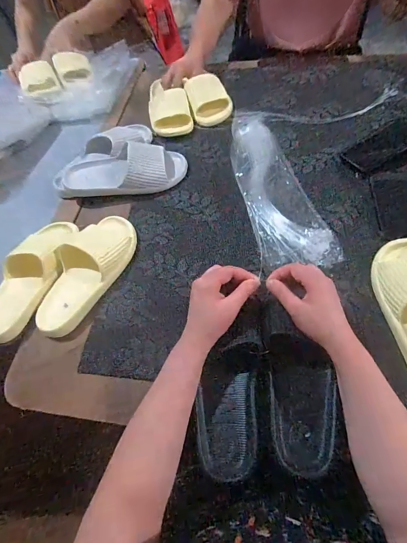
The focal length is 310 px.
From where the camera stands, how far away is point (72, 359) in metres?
0.511

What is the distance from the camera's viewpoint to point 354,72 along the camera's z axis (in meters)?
0.824

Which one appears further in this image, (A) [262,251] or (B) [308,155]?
(B) [308,155]

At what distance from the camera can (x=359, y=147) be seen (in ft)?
2.240

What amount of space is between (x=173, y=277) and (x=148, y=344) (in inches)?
5.06

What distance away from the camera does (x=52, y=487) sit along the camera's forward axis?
443mm

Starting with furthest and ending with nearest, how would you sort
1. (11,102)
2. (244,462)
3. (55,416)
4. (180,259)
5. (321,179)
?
(11,102), (321,179), (180,259), (55,416), (244,462)

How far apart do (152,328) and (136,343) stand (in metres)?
0.034

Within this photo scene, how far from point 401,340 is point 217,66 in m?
0.859

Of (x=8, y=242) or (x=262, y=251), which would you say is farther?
(x=8, y=242)

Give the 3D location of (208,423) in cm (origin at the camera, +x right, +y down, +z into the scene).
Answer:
(0.6, 19.8, 40.9)

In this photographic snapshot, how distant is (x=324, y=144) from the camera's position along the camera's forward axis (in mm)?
706

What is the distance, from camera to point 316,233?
55.1 centimetres

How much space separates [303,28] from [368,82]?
0.303m

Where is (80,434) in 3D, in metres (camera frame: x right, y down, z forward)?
(-0.189, 0.249, 0.482)

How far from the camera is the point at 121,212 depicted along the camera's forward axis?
0.651 metres

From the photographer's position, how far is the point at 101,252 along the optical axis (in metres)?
0.563

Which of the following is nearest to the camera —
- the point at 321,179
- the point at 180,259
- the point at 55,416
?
the point at 55,416

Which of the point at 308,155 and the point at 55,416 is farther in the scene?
the point at 308,155

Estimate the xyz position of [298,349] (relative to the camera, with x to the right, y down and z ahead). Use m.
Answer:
(0.131, 0.108, 0.432)

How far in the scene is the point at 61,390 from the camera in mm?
491

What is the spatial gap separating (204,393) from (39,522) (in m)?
0.280

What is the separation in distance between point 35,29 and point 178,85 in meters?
0.713
